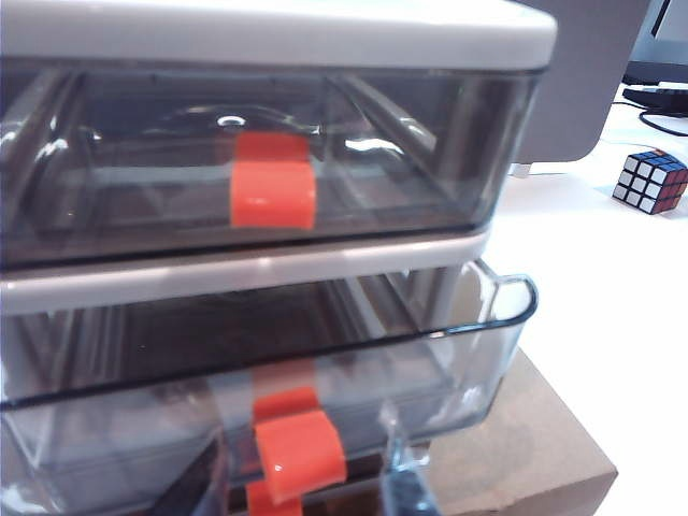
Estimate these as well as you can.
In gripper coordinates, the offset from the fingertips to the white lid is 3.7 cm right, 7.0 cm up and 5.7 cm forward.
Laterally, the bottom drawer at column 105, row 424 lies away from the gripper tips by 5.3 cm left.
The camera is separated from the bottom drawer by 12.4 cm.
